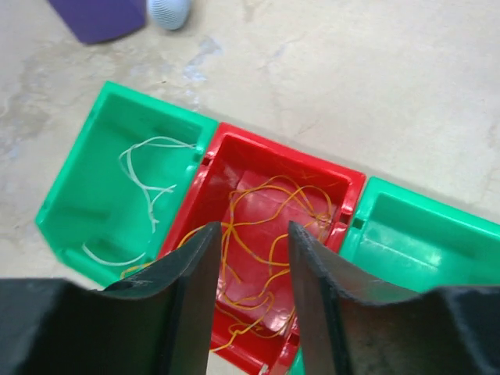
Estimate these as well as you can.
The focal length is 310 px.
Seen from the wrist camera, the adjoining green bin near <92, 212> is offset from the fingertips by 16 centimeters to the left.
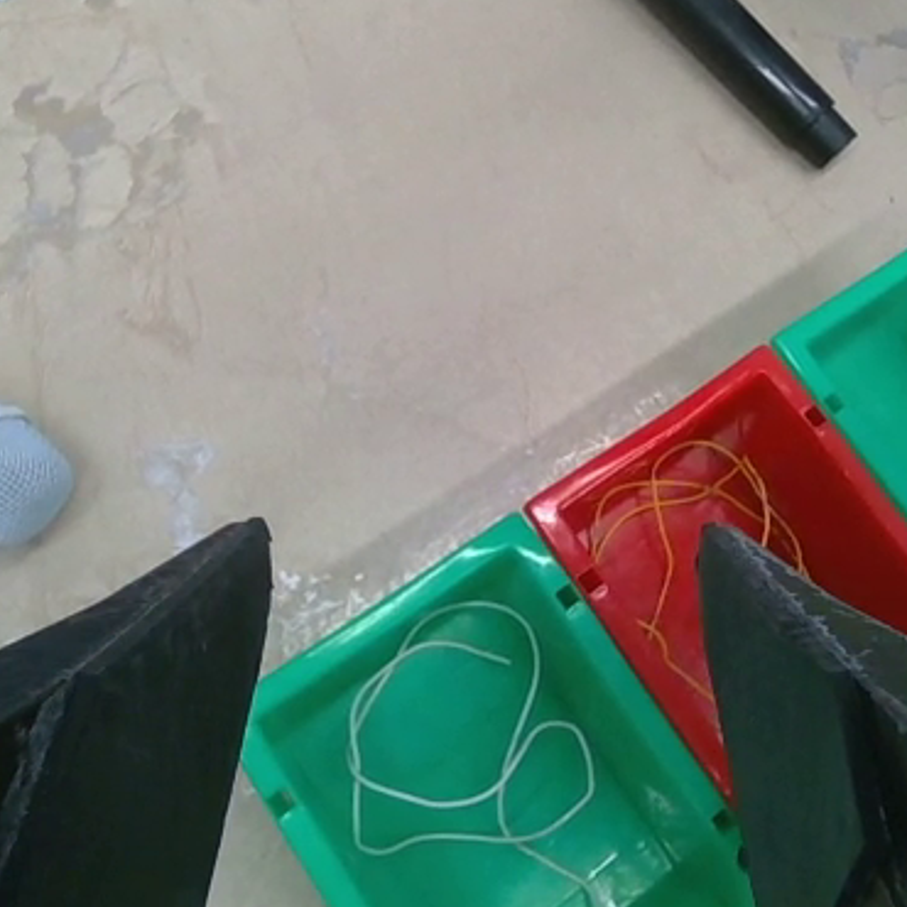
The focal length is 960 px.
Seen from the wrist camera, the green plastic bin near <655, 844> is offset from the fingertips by 6 centimeters to the right.
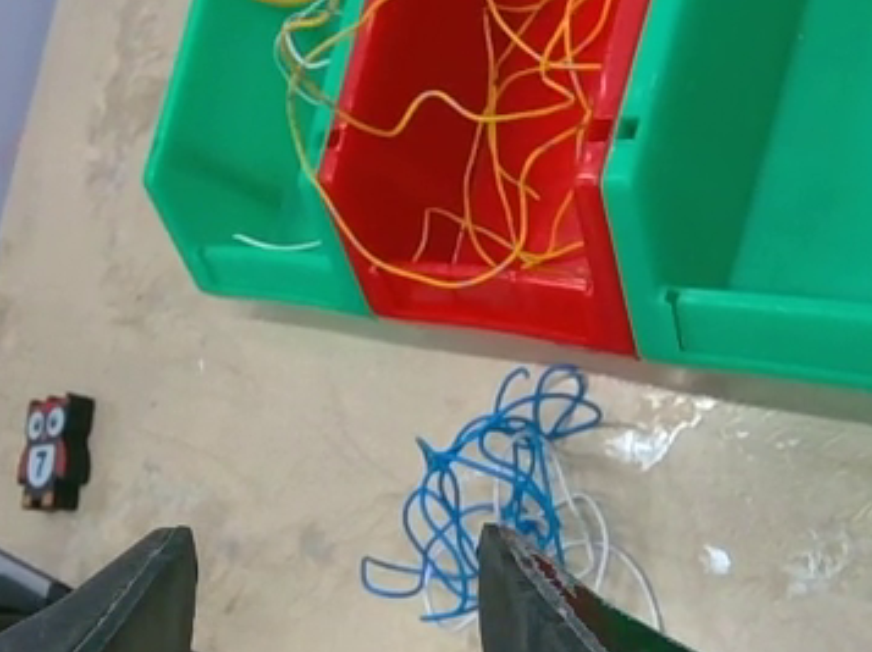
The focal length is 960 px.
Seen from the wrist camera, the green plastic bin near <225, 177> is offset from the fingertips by 5 centimeters to the left.
